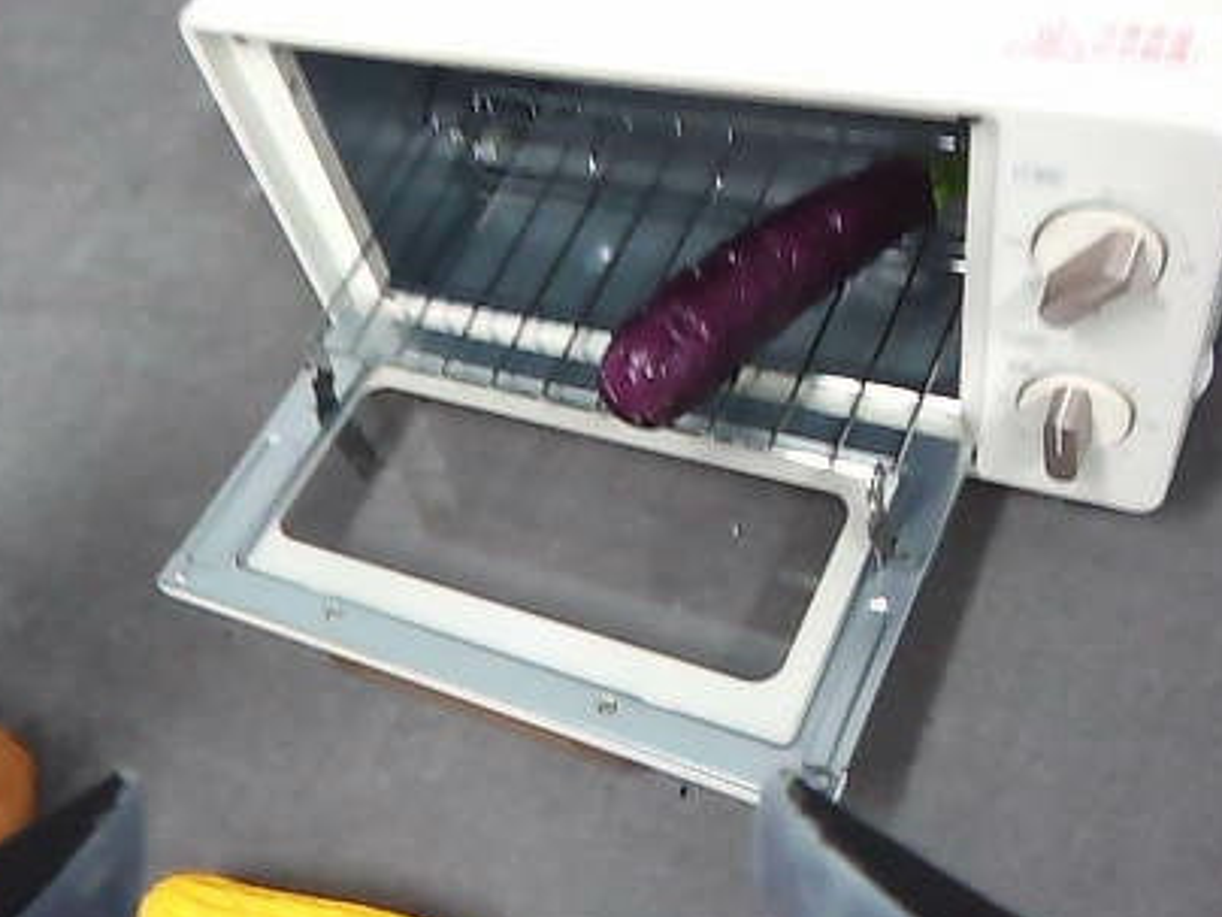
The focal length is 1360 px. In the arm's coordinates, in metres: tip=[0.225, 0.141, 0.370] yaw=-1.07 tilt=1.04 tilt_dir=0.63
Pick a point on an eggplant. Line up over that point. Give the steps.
Eggplant: pixel (766, 289)
Spot straight below the gripper: below the image
Offset right in the image ≈ 0.059 m
Offset up in the image ≈ 0.298 m
Image right, in the arm's axes = (cos(yaw), sin(yaw)) = (cos(-1.07), sin(-1.07)) = (0.480, -0.877)
Image up, in the arm's axes = (-sin(yaw), cos(yaw)) = (0.877, 0.480)
Move = offset right · image right + offset up · image up = 0.059 · (0.480, -0.877) + 0.298 · (0.877, 0.480) = (0.290, 0.091) m
Target = tip + move = (0.225, 0.141) + (0.290, 0.091) = (0.515, 0.232) m
Distance to move = √(0.290² + 0.091²) = 0.304 m
Lined up before the move (within 0.02 m)? 0.304 ≥ 0.02, so no
